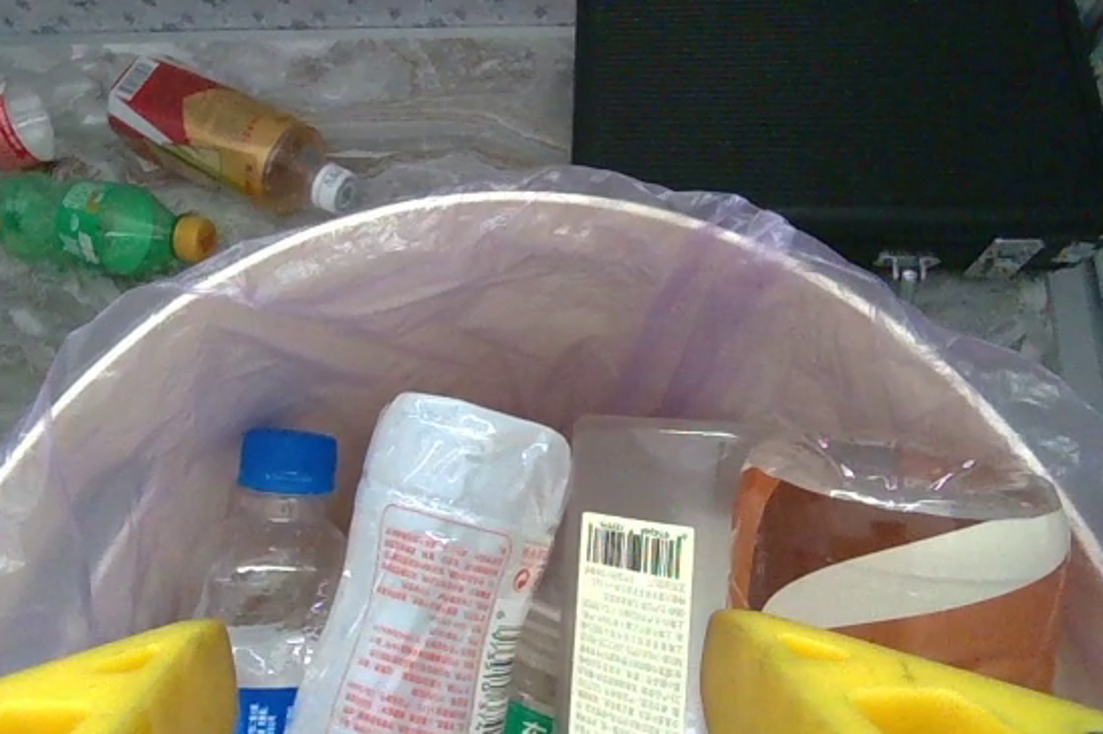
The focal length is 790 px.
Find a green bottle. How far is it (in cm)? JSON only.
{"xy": [115, 228], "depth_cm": 51.2}
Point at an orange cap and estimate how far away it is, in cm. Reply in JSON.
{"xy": [196, 232], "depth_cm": 51.6}
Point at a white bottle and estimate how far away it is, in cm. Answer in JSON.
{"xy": [271, 581], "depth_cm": 23.5}
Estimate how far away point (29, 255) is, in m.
0.549
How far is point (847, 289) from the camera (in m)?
0.170
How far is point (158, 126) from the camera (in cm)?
52.9
